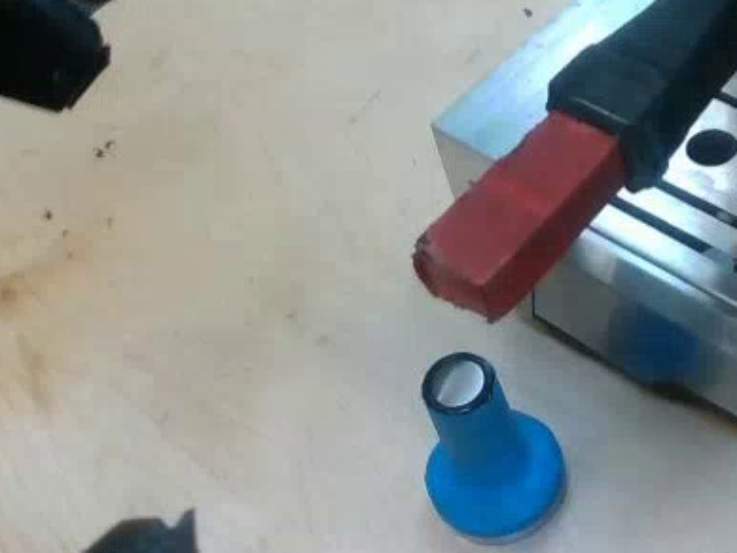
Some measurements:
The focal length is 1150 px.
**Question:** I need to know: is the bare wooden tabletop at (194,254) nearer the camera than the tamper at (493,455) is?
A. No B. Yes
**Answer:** A

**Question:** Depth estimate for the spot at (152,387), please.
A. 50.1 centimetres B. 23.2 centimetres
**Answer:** A

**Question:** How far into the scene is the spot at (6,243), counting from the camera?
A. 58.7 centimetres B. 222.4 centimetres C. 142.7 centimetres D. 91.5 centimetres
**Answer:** A

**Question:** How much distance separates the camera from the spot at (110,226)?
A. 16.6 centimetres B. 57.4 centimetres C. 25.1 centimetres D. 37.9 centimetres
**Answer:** B

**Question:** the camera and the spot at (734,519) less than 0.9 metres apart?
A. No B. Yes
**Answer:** B

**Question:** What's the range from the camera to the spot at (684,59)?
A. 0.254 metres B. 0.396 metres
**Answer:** A

